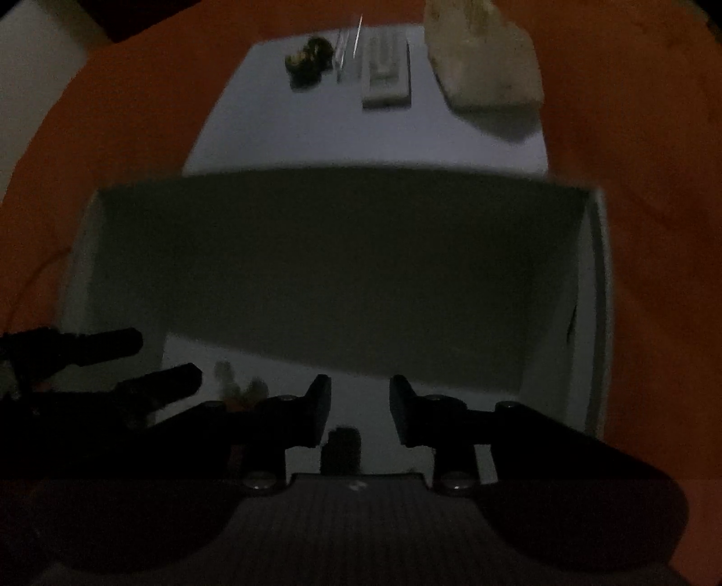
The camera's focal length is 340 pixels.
Which has the larger distance to the camera, the point at (x=121, y=201) or the point at (x=542, y=184)?
The point at (x=121, y=201)
Q: distance between the point at (x=448, y=48) and the point at (x=405, y=130) (centimetres)? Roughly is fine.
Around 10 cm
Compute the depth of the point at (x=405, y=130) in camera coordinates. In centimetres, please. Roughly is fine.
Around 28 cm
What's the straight distance from the point at (x=461, y=270) over to the point at (x=542, y=184) (centimetres)? Roughly is fine.
Around 13 cm
